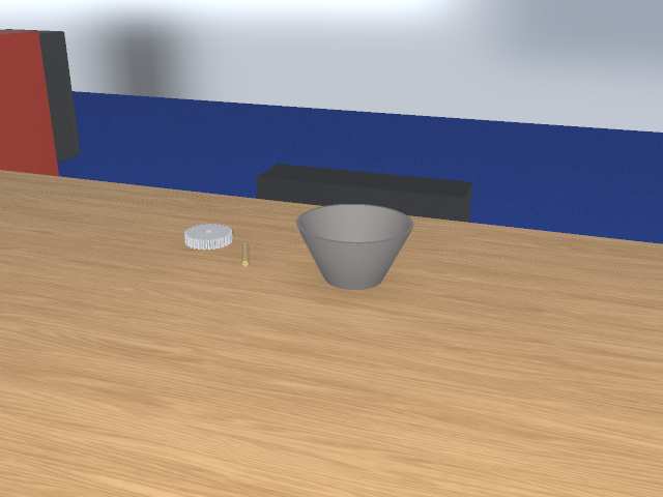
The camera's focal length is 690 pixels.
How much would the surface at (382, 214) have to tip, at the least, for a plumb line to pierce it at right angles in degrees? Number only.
65
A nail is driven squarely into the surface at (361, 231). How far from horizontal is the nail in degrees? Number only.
25
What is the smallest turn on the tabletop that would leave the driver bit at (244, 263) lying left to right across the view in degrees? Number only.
83
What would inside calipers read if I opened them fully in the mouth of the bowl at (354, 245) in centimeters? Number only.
10.7
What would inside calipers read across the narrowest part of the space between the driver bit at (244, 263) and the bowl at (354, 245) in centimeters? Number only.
7.2
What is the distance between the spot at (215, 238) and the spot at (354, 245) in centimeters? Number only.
20.2
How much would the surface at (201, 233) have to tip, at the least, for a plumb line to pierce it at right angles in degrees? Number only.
1
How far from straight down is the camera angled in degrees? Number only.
68
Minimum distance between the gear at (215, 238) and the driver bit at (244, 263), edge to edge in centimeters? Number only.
1.8
